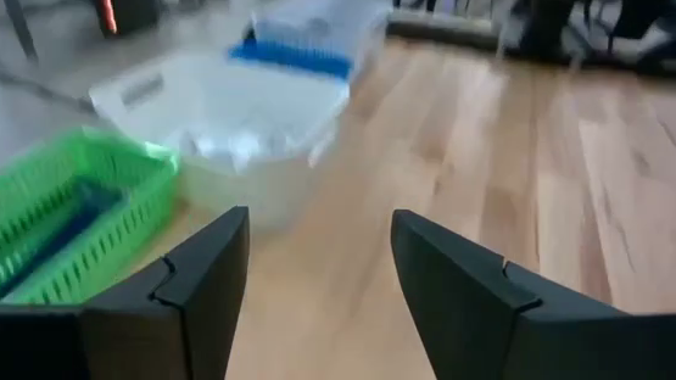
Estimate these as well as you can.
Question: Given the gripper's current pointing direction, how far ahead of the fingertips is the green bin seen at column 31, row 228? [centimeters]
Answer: 16.9

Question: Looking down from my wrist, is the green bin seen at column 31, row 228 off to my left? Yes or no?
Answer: Yes

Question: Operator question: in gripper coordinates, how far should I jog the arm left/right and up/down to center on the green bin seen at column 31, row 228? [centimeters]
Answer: left by 21.0, down by 9.4

